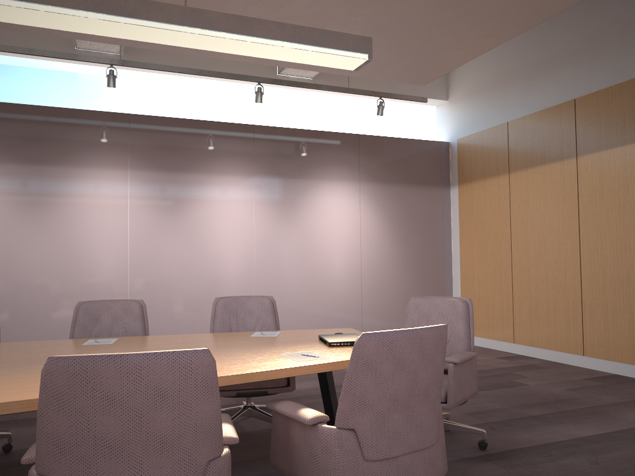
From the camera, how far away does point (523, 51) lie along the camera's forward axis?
702cm

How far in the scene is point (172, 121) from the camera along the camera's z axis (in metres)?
6.84

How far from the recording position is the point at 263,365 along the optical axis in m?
2.42

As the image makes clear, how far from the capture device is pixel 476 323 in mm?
7822

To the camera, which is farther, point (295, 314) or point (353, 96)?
point (353, 96)

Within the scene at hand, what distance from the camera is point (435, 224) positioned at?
27.2ft

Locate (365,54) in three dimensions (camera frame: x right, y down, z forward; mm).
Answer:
(283, -1084, 3242)

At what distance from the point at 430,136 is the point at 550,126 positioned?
236 centimetres

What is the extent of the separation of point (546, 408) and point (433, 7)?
10.7 ft

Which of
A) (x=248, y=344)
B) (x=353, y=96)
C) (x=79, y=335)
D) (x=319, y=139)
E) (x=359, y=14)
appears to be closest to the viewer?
(x=248, y=344)

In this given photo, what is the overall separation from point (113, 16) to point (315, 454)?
7.35 feet

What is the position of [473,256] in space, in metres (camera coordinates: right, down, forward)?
(2.24, 0.26, 7.90)

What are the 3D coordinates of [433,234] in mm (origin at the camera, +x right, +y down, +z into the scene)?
(1737, -51, 8257)

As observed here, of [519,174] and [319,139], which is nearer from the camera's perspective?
[519,174]

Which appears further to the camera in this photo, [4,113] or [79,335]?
[4,113]

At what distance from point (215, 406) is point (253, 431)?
2.41 metres

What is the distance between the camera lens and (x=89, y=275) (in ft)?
21.0

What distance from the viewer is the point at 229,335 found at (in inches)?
137

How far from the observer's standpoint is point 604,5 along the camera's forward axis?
19.5 feet

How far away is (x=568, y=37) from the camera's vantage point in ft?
20.9

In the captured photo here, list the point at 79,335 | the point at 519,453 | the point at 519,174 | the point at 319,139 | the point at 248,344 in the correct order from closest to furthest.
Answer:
the point at 248,344
the point at 519,453
the point at 79,335
the point at 519,174
the point at 319,139

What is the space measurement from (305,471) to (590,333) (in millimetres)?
4990

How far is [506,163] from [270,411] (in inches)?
193
